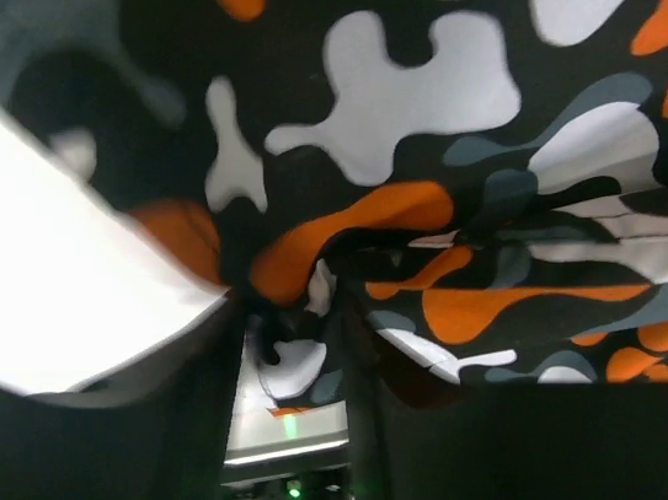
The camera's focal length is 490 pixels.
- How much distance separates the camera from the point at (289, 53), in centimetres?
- 8.4 centimetres
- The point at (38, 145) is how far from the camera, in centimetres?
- 9.5 centimetres
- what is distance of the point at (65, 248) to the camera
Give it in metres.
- 0.125 metres
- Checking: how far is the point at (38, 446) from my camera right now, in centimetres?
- 3.7 centimetres
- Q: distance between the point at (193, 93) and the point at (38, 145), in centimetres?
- 3.5 centimetres
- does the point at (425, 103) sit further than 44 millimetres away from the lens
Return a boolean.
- True
